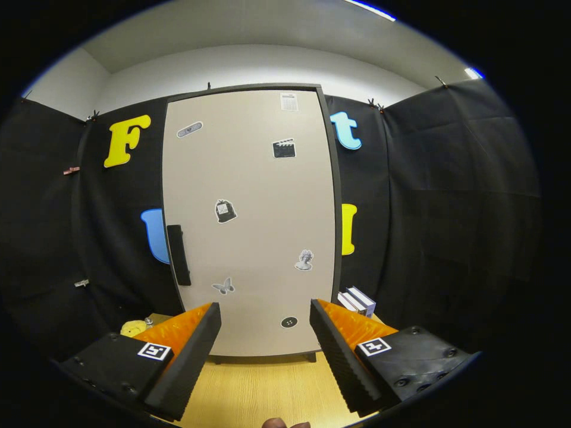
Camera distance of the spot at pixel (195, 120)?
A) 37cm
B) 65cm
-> A
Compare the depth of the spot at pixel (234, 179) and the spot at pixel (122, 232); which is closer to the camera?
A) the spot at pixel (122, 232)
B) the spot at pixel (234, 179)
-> B
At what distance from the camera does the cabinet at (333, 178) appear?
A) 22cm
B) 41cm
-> B
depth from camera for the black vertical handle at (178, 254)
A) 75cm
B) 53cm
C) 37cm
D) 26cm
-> C
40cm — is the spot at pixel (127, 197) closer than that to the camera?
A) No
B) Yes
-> A
